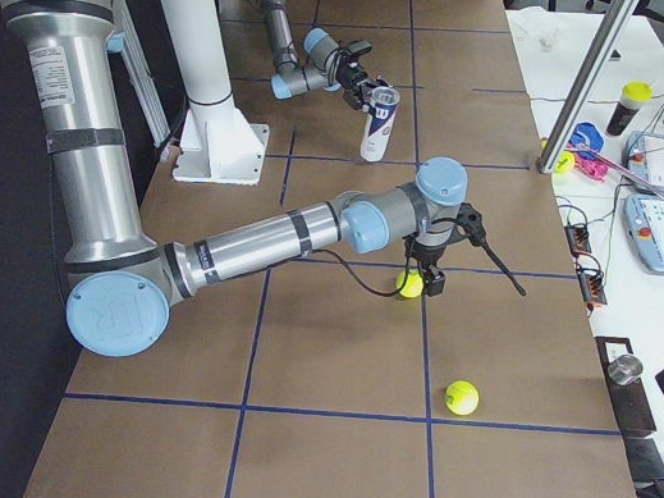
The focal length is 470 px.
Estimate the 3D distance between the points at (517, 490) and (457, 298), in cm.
44.9
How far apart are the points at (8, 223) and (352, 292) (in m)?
0.749
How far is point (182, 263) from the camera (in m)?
0.744
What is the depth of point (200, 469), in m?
0.950
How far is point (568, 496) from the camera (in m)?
0.918
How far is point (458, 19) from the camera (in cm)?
196.9
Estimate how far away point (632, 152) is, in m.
1.604
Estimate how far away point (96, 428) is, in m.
0.998
